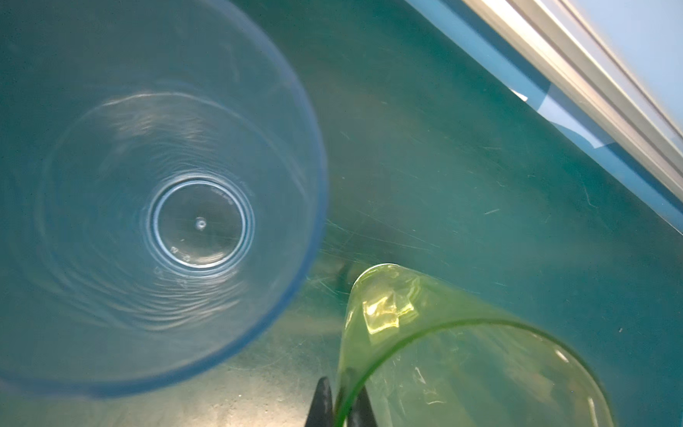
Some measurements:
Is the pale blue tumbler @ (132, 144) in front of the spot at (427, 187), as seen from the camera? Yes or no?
yes

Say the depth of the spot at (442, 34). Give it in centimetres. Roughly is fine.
around 28 centimetres

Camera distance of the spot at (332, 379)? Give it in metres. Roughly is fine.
around 0.20 metres

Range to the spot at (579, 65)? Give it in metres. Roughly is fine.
around 0.24 metres

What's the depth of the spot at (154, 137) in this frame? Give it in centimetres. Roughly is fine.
around 17 centimetres

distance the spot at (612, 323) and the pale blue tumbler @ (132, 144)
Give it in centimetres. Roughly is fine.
around 60 centimetres

